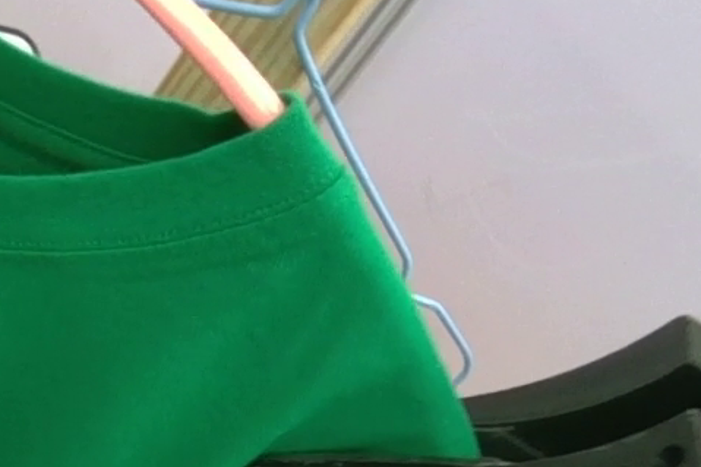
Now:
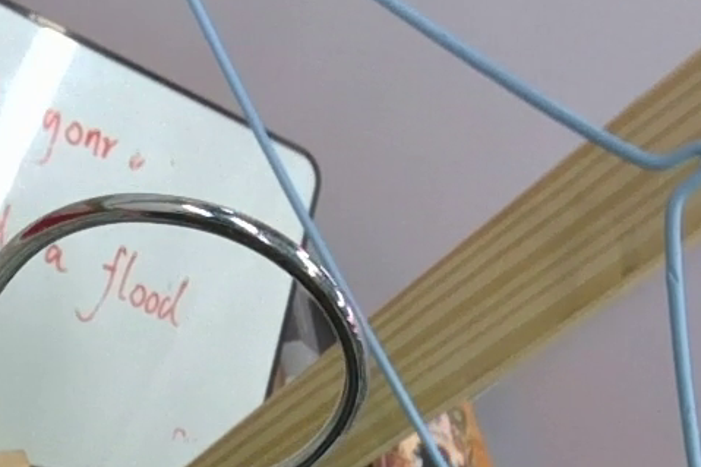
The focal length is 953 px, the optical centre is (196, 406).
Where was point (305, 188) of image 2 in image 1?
hidden
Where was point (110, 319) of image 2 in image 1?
out of view
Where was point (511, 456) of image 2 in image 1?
hidden
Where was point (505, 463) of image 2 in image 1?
hidden
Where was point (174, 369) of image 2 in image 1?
out of view
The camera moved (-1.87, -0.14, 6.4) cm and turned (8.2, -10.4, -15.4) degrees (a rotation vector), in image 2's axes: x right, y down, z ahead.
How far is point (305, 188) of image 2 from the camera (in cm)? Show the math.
Match in image 1: hidden, so can't triangulate
Estimated depth ≈ 76.8 cm
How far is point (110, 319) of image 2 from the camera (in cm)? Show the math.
Match in image 1: out of view, so can't triangulate
Estimated depth ≈ 68.3 cm
